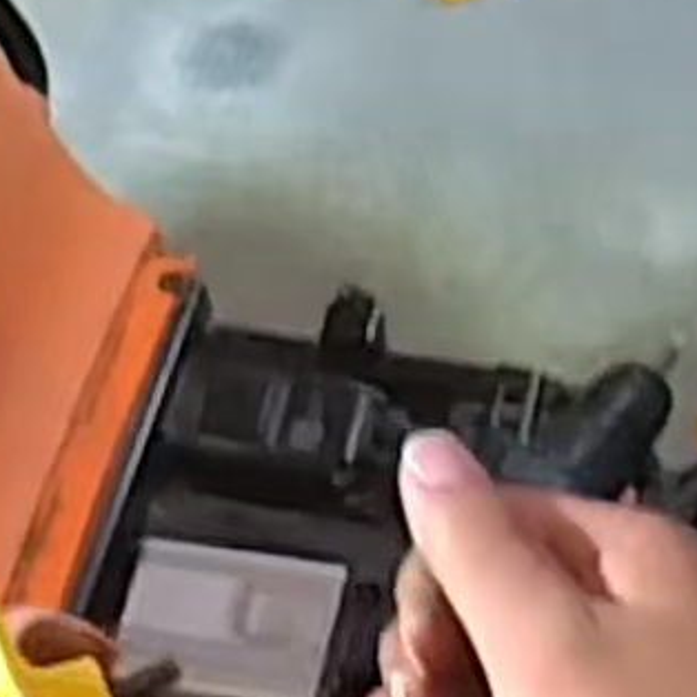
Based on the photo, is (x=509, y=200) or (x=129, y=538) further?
(x=509, y=200)

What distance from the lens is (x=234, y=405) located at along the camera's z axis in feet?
2.742

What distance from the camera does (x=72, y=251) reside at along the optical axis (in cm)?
81.1

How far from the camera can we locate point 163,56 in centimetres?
137.7

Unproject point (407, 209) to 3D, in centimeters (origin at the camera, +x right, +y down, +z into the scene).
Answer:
(4.2, -10.0, 125.6)

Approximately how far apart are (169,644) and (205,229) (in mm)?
523

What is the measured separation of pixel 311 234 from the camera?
1.230 m

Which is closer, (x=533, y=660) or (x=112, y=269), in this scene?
(x=533, y=660)

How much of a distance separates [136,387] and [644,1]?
0.746 m

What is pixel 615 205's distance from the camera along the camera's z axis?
4.100 feet

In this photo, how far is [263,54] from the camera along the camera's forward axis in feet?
4.577

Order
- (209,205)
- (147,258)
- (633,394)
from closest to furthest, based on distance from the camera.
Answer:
(633,394)
(147,258)
(209,205)

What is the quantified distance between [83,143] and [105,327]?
500 millimetres

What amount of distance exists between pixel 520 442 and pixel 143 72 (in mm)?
677

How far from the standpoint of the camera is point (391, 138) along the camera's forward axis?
1.329 m

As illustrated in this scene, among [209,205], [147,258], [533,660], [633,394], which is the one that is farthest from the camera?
[209,205]

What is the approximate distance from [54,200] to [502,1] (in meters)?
0.707

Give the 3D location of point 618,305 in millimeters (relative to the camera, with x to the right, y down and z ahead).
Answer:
(176, -29, 1155)

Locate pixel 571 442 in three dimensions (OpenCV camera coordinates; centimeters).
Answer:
(9.4, 3.9, 75.3)

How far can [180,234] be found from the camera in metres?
1.228

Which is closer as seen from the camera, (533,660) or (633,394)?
(533,660)

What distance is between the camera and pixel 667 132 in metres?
1.306

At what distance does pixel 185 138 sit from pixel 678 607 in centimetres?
100.9
